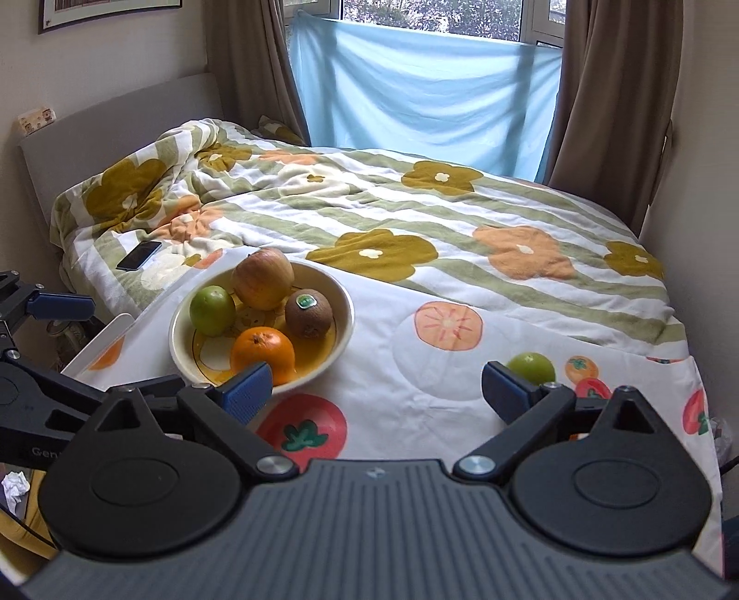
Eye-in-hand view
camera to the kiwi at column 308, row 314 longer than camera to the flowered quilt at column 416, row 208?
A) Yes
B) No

B)

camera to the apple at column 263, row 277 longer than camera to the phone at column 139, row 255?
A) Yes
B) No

B)

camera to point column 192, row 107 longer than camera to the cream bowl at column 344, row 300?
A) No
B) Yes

B)

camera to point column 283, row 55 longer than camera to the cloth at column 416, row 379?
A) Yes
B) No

A)

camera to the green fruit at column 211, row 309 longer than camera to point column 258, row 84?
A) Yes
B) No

B)

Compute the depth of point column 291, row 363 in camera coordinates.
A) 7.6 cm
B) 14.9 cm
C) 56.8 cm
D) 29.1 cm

D)

